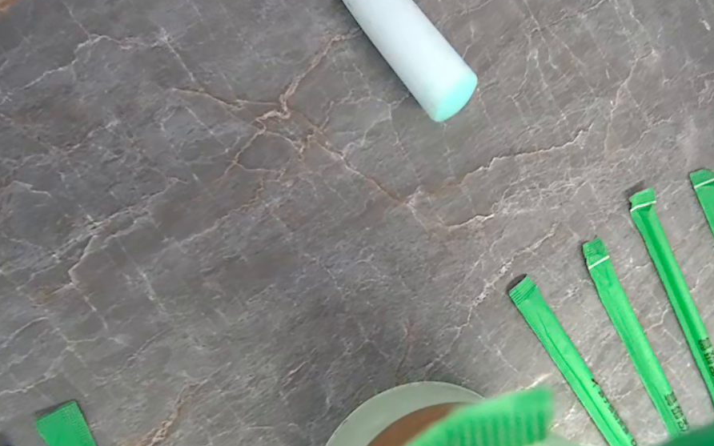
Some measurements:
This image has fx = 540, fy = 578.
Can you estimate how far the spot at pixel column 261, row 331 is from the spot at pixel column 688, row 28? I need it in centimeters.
approx. 27 cm

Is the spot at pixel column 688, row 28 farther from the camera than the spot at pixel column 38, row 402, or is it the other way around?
the spot at pixel column 688, row 28

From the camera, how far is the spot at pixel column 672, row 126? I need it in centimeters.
approx. 27 cm

